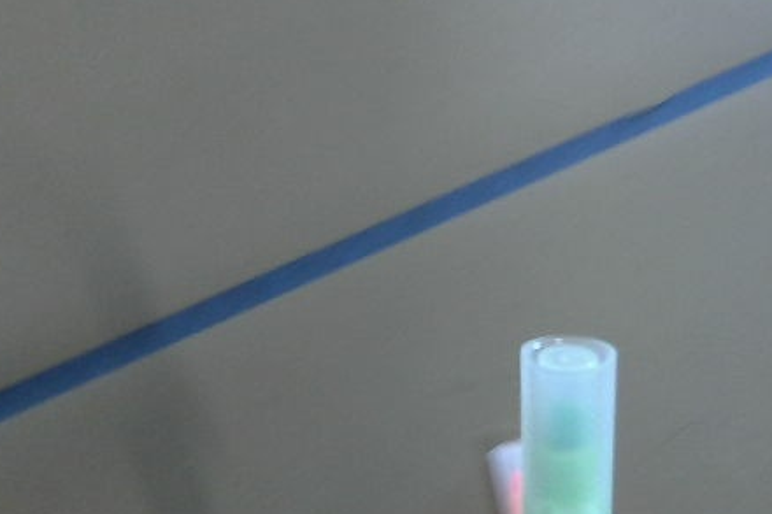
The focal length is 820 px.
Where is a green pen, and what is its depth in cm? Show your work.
Pixel: (567, 371)
Edge pixels: (523, 478), (611, 478)
Apparent size = 611 - 523 = 88 px
True size ≈ 1.5 cm
Distance = focal length · true size / apparent size = 820 · 1.5 / 88 = 14.0 cm
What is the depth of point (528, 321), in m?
0.309
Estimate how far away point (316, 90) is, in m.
0.312
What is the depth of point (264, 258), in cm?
29.9
